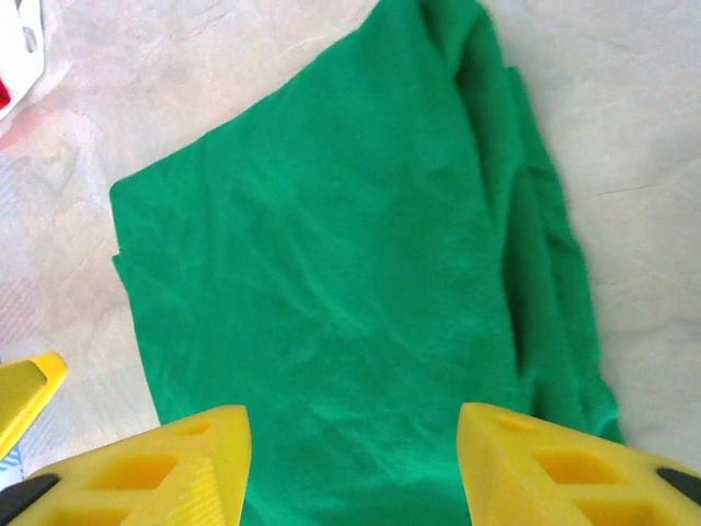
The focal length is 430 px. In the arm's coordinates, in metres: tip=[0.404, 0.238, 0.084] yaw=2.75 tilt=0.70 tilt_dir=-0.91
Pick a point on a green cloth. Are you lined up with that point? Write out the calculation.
Green cloth: pixel (352, 265)
Where the gripper would land if it went straight down: (454, 354)
Offset right in the picture ≈ -0.038 m
Offset up in the picture ≈ 0.026 m
Picture right, in the arm's axes = (cos(yaw), sin(yaw)) = (cos(2.75), sin(2.75)) = (-0.924, 0.382)
Picture up, in the arm's axes = (-sin(yaw), cos(yaw)) = (-0.382, -0.924)
Move = offset right × picture right + offset up × picture up = -0.038 × (-0.924, 0.382) + 0.026 × (-0.382, -0.924) = (0.025, -0.039) m
Target = tip + move = (0.404, 0.238) + (0.025, -0.039) = (0.429, 0.199) m
Length of the move = √(0.025² + (-0.039)²) = 0.046 m
Lined up (within 0.02 m)? 0.046 ≥ 0.02, so no
